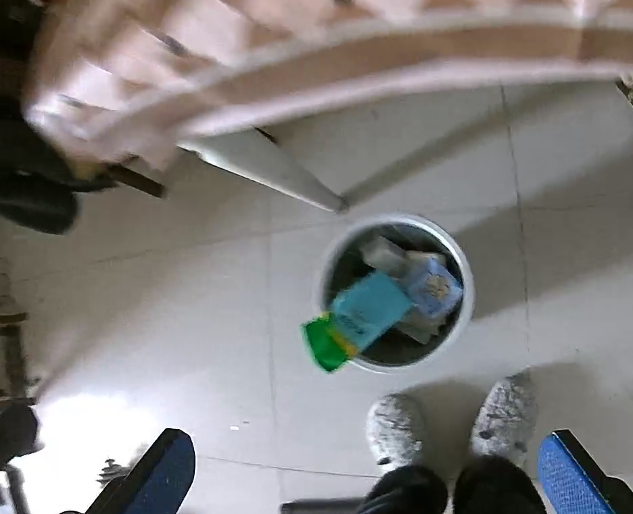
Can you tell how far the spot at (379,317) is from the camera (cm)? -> 60.2cm
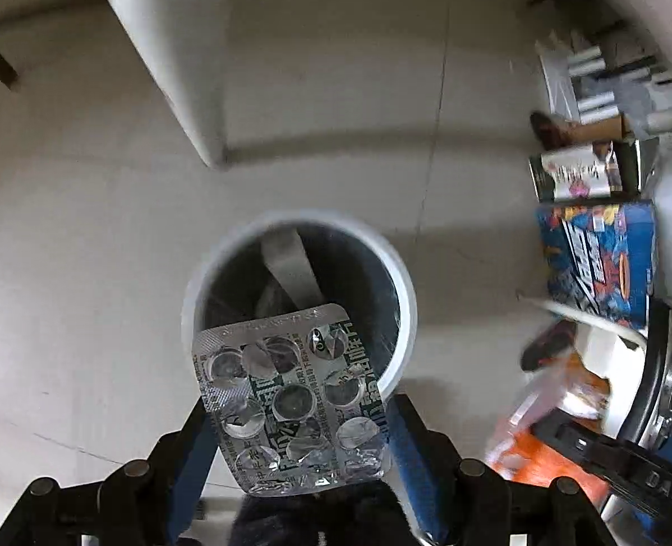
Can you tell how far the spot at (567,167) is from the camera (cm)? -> 62.0cm
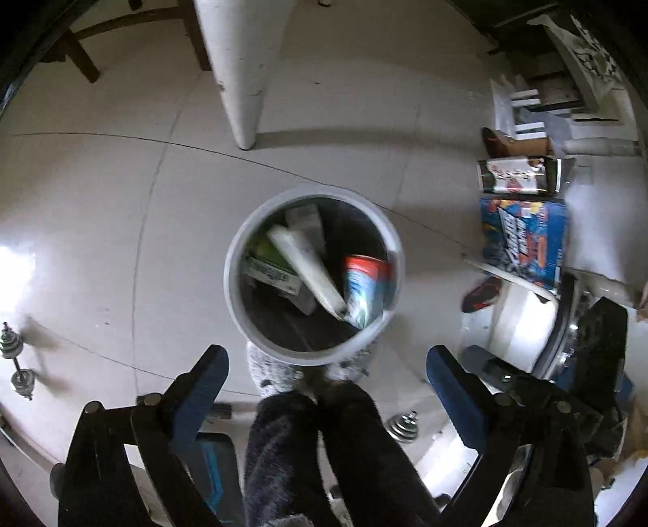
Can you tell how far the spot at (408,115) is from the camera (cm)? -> 55.6cm
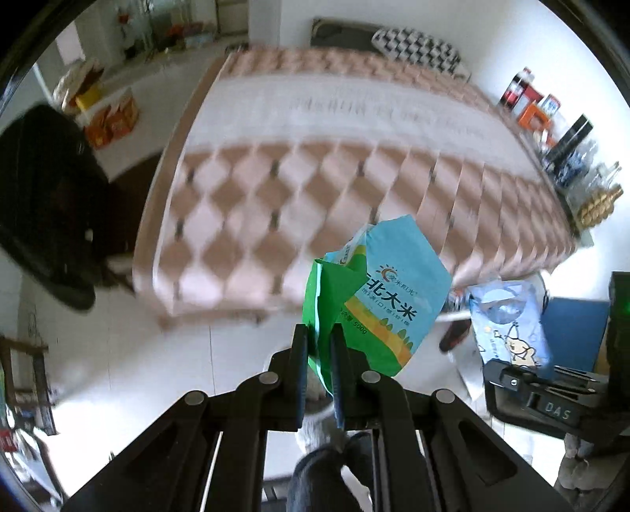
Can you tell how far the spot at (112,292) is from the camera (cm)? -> 87.1cm
